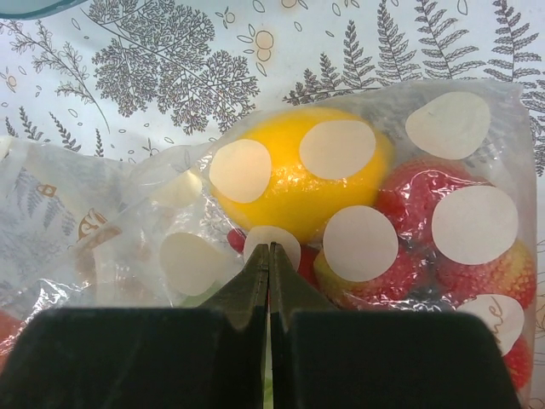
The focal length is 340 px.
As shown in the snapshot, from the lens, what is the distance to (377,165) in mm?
130

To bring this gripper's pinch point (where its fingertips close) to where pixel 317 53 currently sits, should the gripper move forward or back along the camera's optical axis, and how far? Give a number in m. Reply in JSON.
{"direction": "forward", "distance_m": 0.035}

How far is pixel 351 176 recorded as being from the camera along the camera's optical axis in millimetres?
130

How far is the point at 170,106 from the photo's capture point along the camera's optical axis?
0.718 feet

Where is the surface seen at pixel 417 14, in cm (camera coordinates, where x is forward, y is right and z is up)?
(16.6, 7.3, 9.7)

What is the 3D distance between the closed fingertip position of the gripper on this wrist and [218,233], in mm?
28

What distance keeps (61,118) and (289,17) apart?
0.182 metres

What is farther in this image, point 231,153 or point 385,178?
point 231,153

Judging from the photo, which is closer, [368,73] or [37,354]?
[37,354]

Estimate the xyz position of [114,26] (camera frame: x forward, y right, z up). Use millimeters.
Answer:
(215, -103, 118)

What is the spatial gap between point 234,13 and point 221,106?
5.3 centimetres

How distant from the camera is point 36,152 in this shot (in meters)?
0.261

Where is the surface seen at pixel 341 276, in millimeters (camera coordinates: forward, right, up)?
(129, 26, -26)

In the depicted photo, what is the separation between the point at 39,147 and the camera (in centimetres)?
25.9

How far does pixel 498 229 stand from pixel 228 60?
16.5 cm

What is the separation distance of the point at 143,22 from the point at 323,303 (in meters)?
0.211

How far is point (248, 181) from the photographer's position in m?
0.144

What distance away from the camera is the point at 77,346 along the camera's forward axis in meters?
0.032

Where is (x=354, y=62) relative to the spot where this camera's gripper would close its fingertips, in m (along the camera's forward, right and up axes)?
(0.031, 0.046, 0.098)

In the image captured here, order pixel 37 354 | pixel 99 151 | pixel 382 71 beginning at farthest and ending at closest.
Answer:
pixel 99 151, pixel 382 71, pixel 37 354

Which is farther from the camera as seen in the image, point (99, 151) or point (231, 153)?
point (99, 151)

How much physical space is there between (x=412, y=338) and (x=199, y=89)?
207mm

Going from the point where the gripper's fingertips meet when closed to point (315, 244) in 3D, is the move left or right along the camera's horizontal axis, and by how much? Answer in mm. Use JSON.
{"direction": "right", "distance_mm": 19}

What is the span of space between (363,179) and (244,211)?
0.170 ft

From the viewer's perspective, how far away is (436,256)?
0.122 m

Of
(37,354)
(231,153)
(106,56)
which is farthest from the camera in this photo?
(106,56)

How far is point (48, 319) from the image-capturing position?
0.034 m
